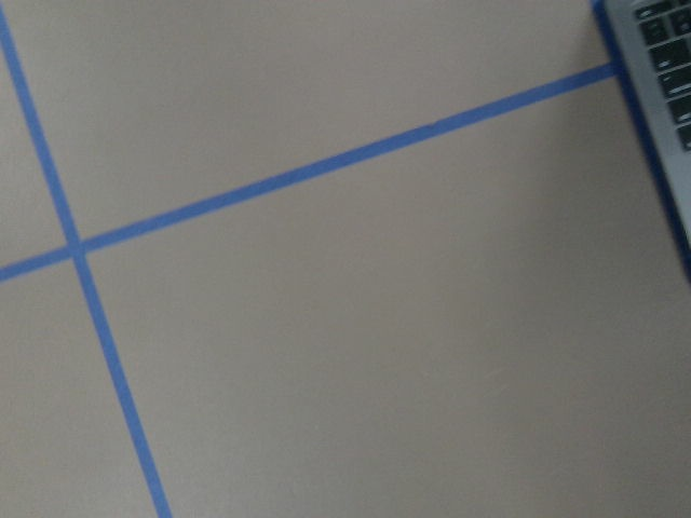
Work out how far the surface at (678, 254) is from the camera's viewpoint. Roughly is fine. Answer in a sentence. The z-distance from the camera to the surface at (678, 254) is 13 inches.
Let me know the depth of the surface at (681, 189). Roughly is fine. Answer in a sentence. The z-distance from the camera to the surface at (681, 189) is 13 inches.
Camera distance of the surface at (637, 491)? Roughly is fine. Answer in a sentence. In this image, the depth of the surface at (637, 491) is roughly 13 inches.
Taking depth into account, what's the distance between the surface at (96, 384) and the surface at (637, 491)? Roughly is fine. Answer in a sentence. The Euclidean distance from the surface at (96, 384) to the surface at (637, 491) measures 15 inches.
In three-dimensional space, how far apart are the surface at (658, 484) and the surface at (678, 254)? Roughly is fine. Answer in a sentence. Measured in 3D, the distance from the surface at (658, 484) to the surface at (678, 254) is 6 inches.
